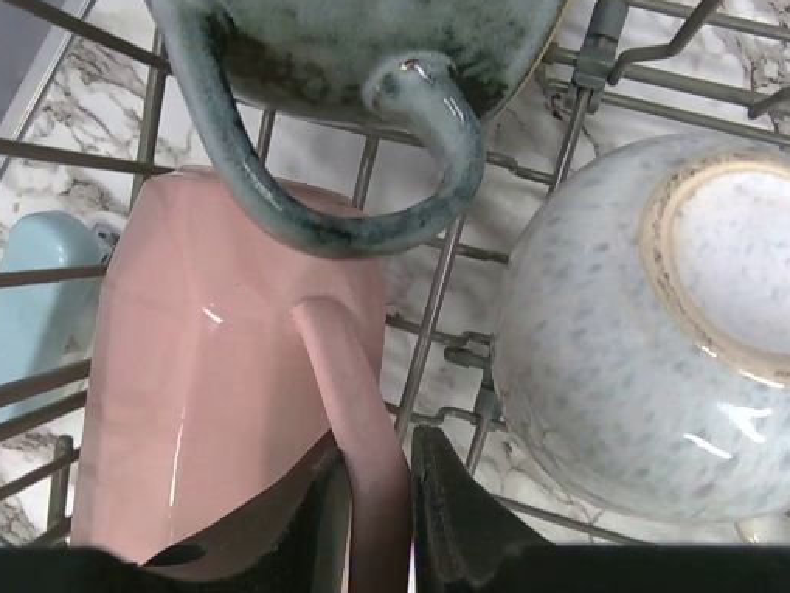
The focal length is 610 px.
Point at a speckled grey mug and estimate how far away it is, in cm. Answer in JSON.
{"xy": [697, 342], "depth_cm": 11.7}
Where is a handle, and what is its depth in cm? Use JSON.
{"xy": [367, 438], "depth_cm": 11.8}
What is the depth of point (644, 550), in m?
0.034
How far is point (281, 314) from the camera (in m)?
0.138
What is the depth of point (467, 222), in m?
0.240
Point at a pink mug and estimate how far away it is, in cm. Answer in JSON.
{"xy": [239, 348], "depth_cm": 13.8}
